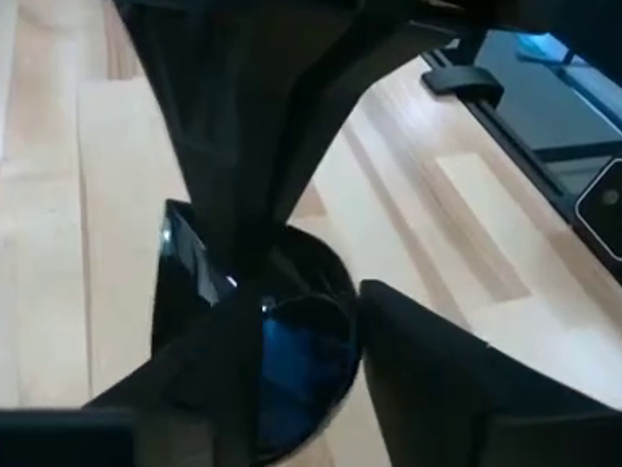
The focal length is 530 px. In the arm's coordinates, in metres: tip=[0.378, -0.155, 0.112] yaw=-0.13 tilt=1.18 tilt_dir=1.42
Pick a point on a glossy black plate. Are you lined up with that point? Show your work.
Glossy black plate: at (295, 349)
Spot straight below the gripper: (314, 307)
Error right in the image ≈ -0.005 m
Error up in the image ≈ -0.009 m
Image right, in the arm's axes = (cos(yaw), sin(yaw)) = (cos(-0.13), sin(-0.13)) = (0.992, -0.130)
Image up, in the arm's axes = (-sin(yaw), cos(yaw)) = (0.130, 0.992)
Move = error right · image right + error up · image up = -0.005 · (0.992, -0.130) + (-0.009) · (0.130, 0.992) = (-0.006, -0.008) m
New position = tip + move = (0.378, -0.155) + (-0.006, -0.008) = (0.372, -0.163) m
Length of the move = √((-0.006)² + (-0.008)²) = 0.010 m
Lined up (within 0.02 m)? 0.010 < 0.02, so yes
